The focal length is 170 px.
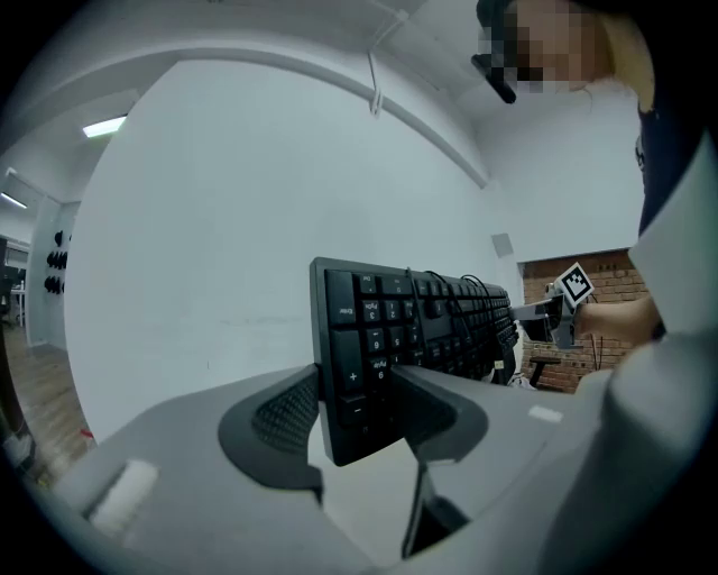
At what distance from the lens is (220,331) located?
1.124ft

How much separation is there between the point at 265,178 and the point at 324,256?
0.960ft

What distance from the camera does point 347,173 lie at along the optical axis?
542 mm

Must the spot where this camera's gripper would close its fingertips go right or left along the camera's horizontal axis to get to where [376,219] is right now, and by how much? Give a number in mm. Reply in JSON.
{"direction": "right", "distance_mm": 68}

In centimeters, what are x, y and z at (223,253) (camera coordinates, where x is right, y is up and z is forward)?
(-32.7, 7.7, 35.7)

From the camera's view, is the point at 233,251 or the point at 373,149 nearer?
the point at 233,251

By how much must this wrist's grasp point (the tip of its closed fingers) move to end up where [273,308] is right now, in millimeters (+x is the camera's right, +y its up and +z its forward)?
(-220, -9, 301)

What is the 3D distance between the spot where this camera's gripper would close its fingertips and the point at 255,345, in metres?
0.390

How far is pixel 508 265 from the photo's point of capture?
1.195m

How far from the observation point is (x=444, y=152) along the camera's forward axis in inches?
37.16

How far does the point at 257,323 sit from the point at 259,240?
0.704ft

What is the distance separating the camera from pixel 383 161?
0.634 m

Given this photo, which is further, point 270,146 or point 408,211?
point 408,211

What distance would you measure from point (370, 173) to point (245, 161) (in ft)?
1.457

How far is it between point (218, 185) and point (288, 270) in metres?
0.311

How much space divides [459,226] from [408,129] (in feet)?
2.151

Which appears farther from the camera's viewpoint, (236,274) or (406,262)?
(406,262)

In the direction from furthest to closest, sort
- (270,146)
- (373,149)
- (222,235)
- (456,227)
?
(456,227) → (373,149) → (270,146) → (222,235)

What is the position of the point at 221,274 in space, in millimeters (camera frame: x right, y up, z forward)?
(-328, 24, 353)

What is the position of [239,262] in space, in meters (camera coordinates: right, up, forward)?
(-0.290, 0.055, 0.376)

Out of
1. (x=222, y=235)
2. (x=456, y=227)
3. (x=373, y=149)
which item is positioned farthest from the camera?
(x=456, y=227)

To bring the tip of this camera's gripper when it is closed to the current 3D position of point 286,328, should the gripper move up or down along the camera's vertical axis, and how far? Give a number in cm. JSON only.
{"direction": "down", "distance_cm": 6.4}

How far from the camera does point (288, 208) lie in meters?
0.442

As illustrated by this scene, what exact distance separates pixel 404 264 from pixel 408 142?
0.719m

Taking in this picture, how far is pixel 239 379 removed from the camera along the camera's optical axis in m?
0.350

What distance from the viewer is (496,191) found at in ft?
4.094

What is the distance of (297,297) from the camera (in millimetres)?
444
